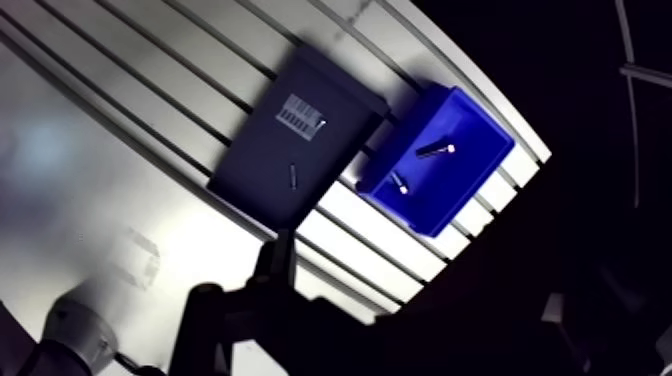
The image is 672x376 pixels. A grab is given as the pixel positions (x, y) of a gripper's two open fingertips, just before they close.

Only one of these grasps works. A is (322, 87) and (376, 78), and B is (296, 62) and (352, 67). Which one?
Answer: A

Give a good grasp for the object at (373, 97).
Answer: [[346, 96], [360, 75]]

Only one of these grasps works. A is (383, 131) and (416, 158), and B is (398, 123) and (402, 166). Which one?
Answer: A

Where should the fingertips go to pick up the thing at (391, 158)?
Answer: [[404, 108], [430, 137]]

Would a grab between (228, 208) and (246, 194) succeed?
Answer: Yes

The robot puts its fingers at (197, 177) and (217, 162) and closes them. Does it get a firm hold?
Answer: No

